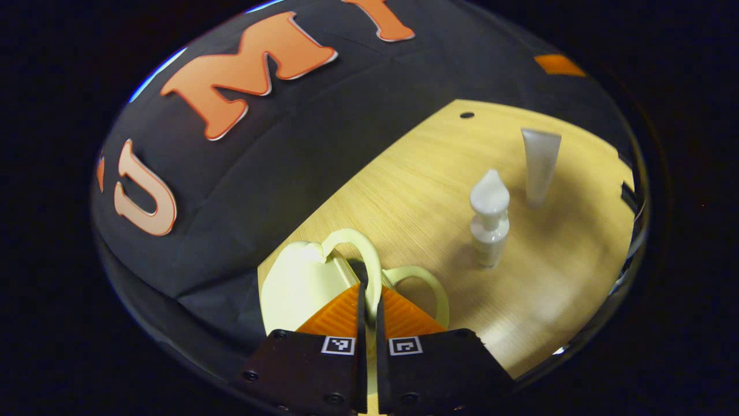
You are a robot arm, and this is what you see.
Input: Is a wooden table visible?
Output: yes
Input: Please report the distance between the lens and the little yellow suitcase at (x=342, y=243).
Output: I can't spot any little yellow suitcase.
